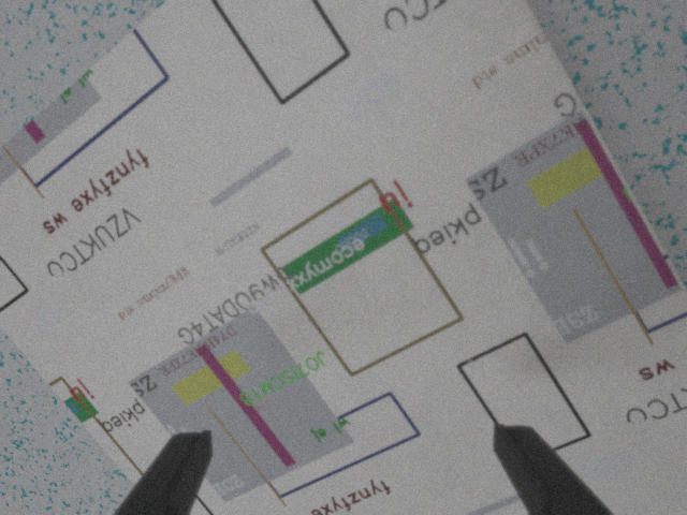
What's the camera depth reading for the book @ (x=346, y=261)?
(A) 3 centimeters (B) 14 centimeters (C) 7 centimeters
(B)
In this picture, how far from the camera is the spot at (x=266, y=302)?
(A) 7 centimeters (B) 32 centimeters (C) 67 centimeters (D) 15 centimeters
(D)
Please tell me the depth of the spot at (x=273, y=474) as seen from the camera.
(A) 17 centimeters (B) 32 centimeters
(A)
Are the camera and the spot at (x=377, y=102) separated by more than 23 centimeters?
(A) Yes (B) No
(B)
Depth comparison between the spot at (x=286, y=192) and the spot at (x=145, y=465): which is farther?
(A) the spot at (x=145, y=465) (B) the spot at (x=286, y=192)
(A)
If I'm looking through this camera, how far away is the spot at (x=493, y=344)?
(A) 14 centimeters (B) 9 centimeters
(A)
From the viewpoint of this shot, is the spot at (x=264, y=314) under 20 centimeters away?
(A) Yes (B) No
(A)
